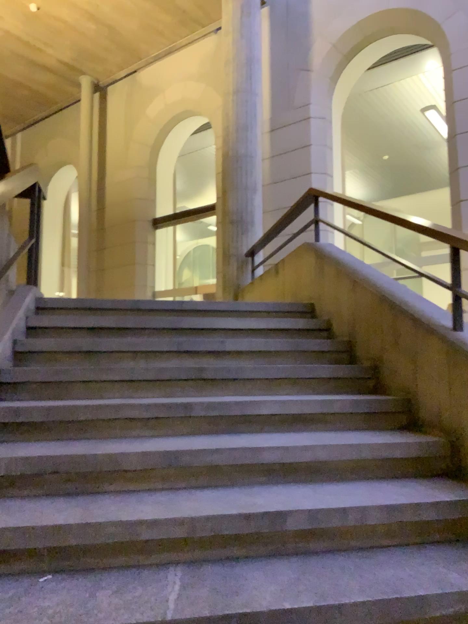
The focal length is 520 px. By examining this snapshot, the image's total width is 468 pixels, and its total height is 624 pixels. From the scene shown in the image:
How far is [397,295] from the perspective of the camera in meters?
2.76

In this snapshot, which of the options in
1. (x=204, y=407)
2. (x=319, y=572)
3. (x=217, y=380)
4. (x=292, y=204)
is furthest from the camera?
(x=292, y=204)

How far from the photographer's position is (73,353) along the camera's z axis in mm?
2814

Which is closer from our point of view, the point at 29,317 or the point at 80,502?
the point at 80,502

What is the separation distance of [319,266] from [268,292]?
43.2 inches

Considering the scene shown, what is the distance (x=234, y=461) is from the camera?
2.08m

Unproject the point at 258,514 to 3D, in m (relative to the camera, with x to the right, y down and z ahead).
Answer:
(0.08, 0.69, 1.72)

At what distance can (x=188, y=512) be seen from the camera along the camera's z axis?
5.47 ft

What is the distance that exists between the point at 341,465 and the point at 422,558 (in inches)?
20.4

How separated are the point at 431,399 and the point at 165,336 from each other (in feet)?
5.01

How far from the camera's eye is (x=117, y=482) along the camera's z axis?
194 cm

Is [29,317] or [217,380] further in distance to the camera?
[29,317]

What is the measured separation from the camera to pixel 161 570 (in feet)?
5.08

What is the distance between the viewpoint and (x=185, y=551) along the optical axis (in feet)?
5.45

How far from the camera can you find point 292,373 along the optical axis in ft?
9.32

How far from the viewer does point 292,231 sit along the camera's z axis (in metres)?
4.59

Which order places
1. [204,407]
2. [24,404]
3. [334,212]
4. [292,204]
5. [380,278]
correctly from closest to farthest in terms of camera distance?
[24,404], [204,407], [380,278], [334,212], [292,204]

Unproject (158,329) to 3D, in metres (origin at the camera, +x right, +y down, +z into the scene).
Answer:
(-0.46, 0.15, 3.21)

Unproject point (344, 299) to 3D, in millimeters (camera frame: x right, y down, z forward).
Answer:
(706, -35, 3338)

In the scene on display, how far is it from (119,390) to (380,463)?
1.25 m

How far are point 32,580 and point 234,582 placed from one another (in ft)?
1.88

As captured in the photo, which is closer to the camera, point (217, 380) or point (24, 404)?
point (24, 404)

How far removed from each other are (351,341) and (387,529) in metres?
1.50
